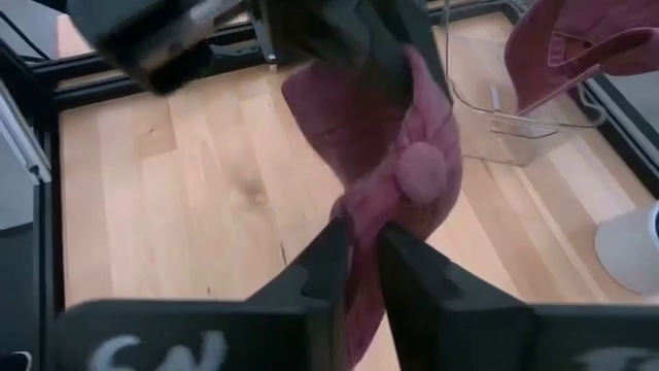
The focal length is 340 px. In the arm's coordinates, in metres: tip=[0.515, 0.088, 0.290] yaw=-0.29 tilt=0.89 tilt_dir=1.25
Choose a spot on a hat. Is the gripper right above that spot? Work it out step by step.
Hat: pixel (360, 239)
Where the gripper would land: (361, 241)
Gap right in the picture ≈ -0.001 m
Gap up in the picture ≈ -0.001 m
Picture right, in the arm's axes = (cos(yaw), sin(yaw)) = (cos(-0.29), sin(-0.29)) = (0.958, -0.286)
Picture up, in the arm's axes = (-sin(yaw), cos(yaw)) = (0.286, 0.958)
Move = gap right × picture right + gap up × picture up = -0.001 × (0.958, -0.286) + (-0.001) × (0.286, 0.958) = (-0.001, -0.001) m
Target = tip + move = (0.515, 0.088) + (-0.001, -0.001) = (0.514, 0.087) m
Distance to move = √((-0.001)² + (-0.001)²) = 0.001 m
Lined up (within 0.02 m)? 0.001 < 0.02, so yes
